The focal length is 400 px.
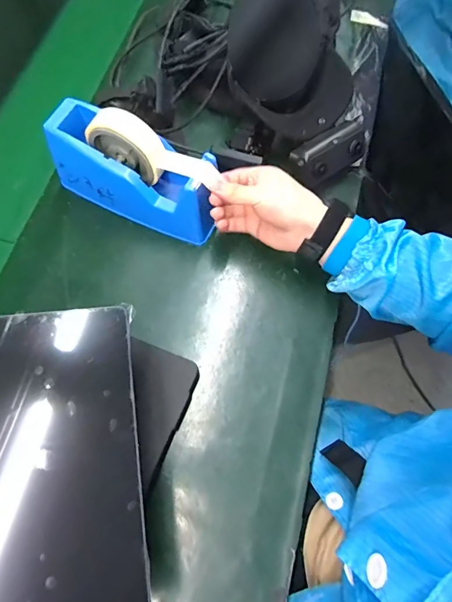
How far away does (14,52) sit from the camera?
1169mm

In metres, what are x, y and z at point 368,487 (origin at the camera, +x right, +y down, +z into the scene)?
(0.138, 0.180, 0.384)

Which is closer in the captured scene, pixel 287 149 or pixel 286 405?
pixel 286 405

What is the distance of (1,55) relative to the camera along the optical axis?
1.134 meters

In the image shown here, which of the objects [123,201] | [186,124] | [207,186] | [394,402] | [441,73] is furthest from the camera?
[394,402]

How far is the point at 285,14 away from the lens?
452 millimetres

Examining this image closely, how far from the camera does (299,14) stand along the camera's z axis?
1.480 ft

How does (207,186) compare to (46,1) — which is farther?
(46,1)

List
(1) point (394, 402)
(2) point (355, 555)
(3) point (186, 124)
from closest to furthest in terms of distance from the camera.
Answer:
(2) point (355, 555)
(3) point (186, 124)
(1) point (394, 402)

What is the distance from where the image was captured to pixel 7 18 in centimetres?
114.3

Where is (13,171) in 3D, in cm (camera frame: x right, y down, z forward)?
(-29.6, -18.1, 55.6)

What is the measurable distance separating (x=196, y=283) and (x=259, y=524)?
0.264m

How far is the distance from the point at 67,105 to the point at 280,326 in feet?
1.116

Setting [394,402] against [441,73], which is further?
[394,402]

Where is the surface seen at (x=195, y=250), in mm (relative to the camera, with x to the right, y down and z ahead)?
(-37, -62, 487)

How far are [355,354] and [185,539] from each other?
2.816 feet

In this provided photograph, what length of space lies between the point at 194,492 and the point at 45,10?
1.458 meters

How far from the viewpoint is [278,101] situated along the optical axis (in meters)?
0.505

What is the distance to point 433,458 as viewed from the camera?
328 mm

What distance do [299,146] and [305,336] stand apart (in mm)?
229

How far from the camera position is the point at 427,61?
0.774m

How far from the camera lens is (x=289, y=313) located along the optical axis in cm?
45.7

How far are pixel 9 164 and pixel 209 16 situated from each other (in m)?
0.380
